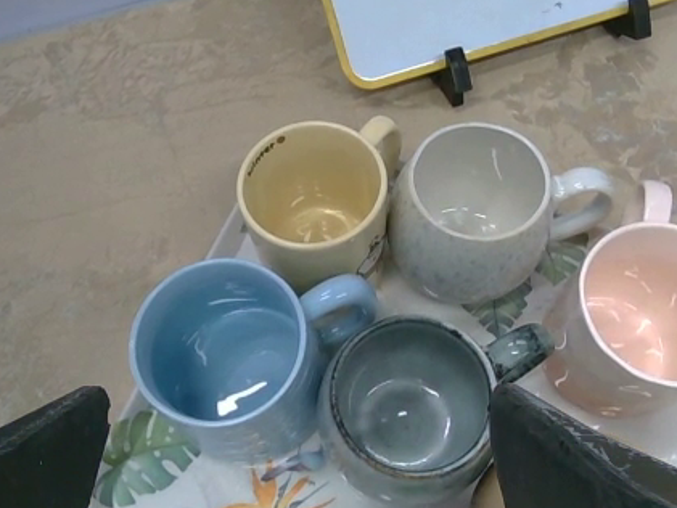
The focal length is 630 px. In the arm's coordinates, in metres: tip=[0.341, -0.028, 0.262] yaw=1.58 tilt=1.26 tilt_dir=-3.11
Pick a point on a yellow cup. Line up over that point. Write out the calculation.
Yellow cup: pixel (314, 179)
Where the gripper would land: (340, 506)
Error right in the image: about -0.010 m
Error up in the image: about 0.182 m
Image right, in the arm's axes = (cos(yaw), sin(yaw)) = (cos(1.58), sin(1.58)) = (-0.009, 1.000)
Image up, in the arm's axes = (-sin(yaw), cos(yaw)) = (-1.000, -0.009)
Move = error right * image right + error up * image up = -0.010 * (-0.009, 1.000) + 0.182 * (-1.000, -0.009) = (-0.182, -0.012) m
Goal = tip + move = (0.341, -0.028) + (-0.182, -0.012) = (0.159, -0.040) m
Distance to move = sqrt((-0.182)^2 + (-0.012)^2) = 0.182 m
Lined up before the move (within 0.02 m)? 0.182 >= 0.02, so no
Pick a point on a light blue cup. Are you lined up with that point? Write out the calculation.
Light blue cup: pixel (229, 359)
Where the gripper would land: (340, 506)
Error right in the image: about -0.067 m
Error up in the image: about 0.087 m
Image right, in the arm's axes = (cos(yaw), sin(yaw)) = (cos(1.58), sin(1.58)) = (-0.009, 1.000)
Image up, in the arm's axes = (-sin(yaw), cos(yaw)) = (-1.000, -0.009)
Move = error right * image right + error up * image up = -0.067 * (-0.009, 1.000) + 0.087 * (-1.000, -0.009) = (-0.086, -0.068) m
Goal = tip + move = (0.341, -0.028) + (-0.086, -0.068) = (0.255, -0.096) m
Distance to move = sqrt((-0.086)^2 + (-0.068)^2) = 0.110 m
Lined up (within 0.02 m)? 0.110 >= 0.02, so no
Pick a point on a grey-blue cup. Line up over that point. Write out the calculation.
Grey-blue cup: pixel (404, 404)
Where the gripper would land: (340, 506)
Error right in the image: about 0.039 m
Error up in the image: about 0.055 m
Image right, in the arm's axes = (cos(yaw), sin(yaw)) = (cos(1.58), sin(1.58)) = (-0.009, 1.000)
Image up, in the arm's axes = (-sin(yaw), cos(yaw)) = (-1.000, -0.009)
Move = error right * image right + error up * image up = 0.039 * (-0.009, 1.000) + 0.055 * (-1.000, -0.009) = (-0.055, 0.039) m
Goal = tip + move = (0.341, -0.028) + (-0.055, 0.039) = (0.286, 0.011) m
Distance to move = sqrt((-0.055)^2 + 0.039^2) = 0.067 m
Lined up before the move (within 0.02 m)? 0.067 >= 0.02, so no
